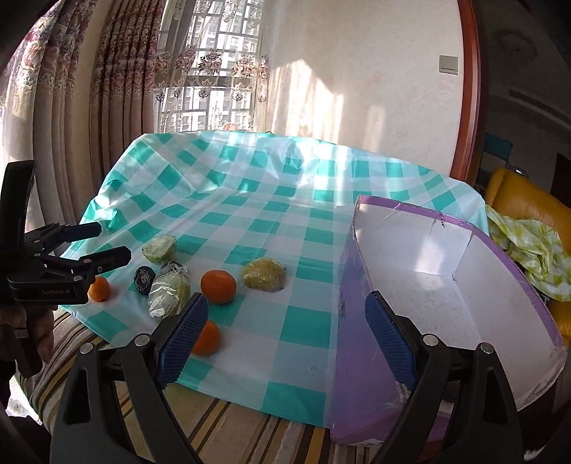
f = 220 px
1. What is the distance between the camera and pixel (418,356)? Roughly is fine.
61 millimetres
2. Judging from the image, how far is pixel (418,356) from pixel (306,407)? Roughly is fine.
146 millimetres
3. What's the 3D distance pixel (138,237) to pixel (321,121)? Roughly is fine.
1145 millimetres
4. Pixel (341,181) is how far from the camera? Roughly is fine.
650 millimetres
